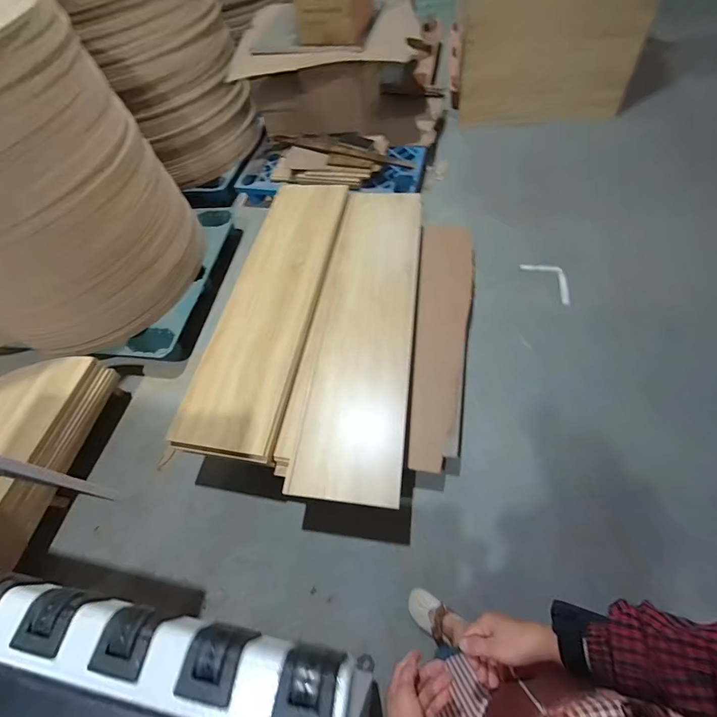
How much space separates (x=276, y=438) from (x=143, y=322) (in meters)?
0.900

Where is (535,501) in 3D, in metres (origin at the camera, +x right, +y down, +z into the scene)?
(0.631, 0.509, 1.259)

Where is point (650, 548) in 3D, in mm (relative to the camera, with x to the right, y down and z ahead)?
(958, 622, 1158)

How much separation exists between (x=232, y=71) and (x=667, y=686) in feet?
8.031

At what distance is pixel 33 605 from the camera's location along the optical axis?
41.0 cm

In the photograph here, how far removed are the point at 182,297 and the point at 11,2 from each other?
1.028m

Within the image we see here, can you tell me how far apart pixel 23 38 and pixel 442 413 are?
5.772ft

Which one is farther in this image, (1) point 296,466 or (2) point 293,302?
(2) point 293,302

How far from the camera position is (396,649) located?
105.3 centimetres

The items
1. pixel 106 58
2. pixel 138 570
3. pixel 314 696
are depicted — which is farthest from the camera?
pixel 106 58

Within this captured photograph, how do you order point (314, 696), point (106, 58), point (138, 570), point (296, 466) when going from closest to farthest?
point (314, 696) → point (296, 466) → point (138, 570) → point (106, 58)

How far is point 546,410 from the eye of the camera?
4.375 feet

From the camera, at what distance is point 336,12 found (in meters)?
1.512

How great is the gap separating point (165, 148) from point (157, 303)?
838 mm

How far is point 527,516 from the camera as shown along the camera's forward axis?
1.224 meters

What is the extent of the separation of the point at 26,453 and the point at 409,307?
144.2cm

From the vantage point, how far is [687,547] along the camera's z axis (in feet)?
3.563

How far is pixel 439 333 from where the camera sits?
1.361 m

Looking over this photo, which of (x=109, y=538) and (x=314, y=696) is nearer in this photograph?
(x=314, y=696)

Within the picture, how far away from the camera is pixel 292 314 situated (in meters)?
1.375

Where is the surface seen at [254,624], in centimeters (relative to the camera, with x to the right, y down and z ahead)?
(-32.9, 83.9, 111.4)

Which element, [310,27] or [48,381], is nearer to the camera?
[48,381]

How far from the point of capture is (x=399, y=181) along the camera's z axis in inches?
72.20
